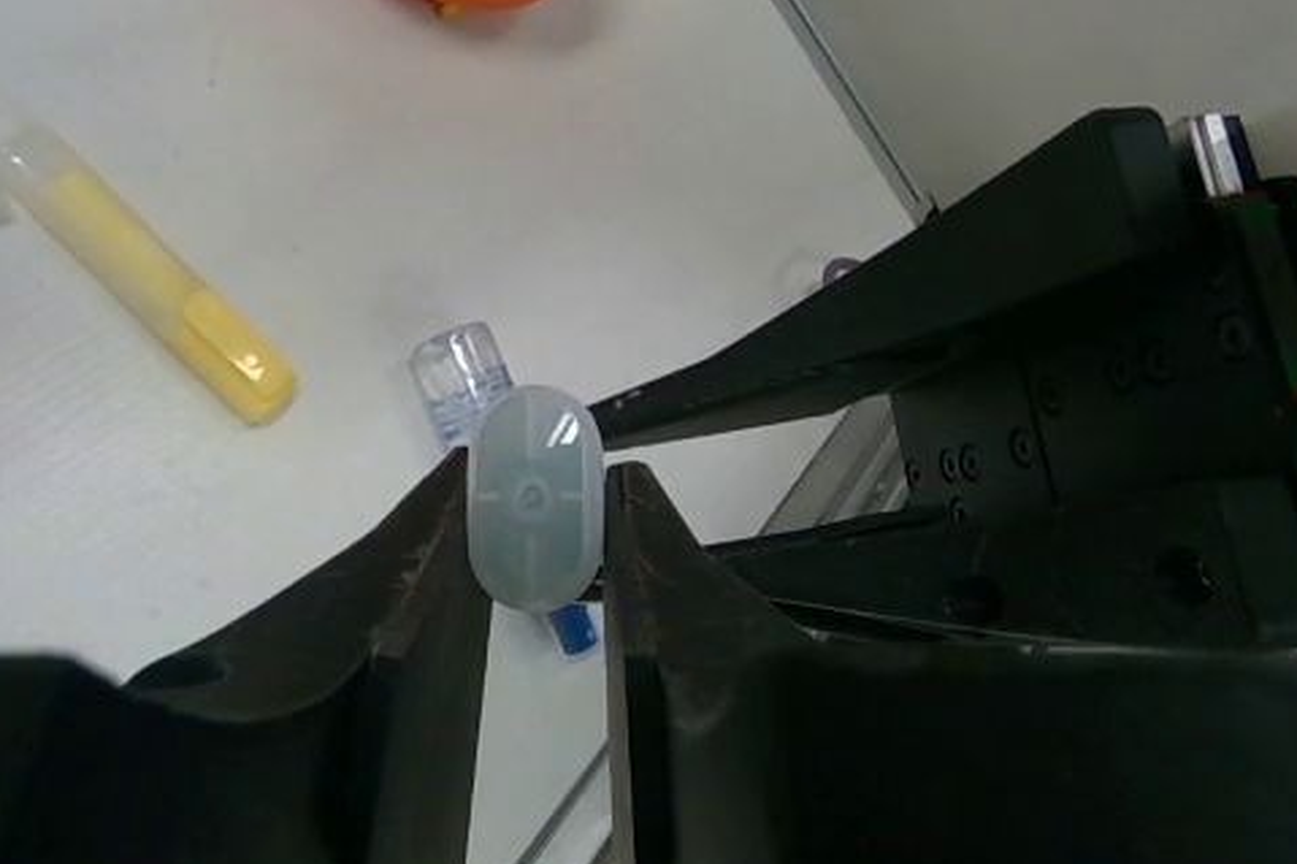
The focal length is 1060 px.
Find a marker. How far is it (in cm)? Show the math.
Pixel: (39, 169)
Edges: (8, 140), (281, 408)
Span in the image = √((281 - 8)² + (408 - 140)²) = 383 px
Real span ≈ 11.8 cm
Depth = focal length × real span / span in the image = 1060 × 11.8 / 383 = 32.7 cm
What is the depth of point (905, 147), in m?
0.81
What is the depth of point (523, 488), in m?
0.11
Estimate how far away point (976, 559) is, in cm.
16.6
